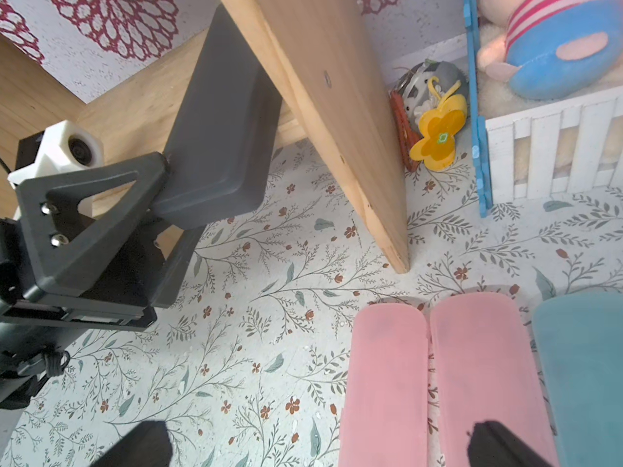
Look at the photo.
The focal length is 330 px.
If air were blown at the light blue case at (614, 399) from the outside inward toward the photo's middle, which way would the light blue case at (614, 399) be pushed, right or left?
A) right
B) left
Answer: B)
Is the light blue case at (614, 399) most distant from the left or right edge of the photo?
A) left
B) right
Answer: A)
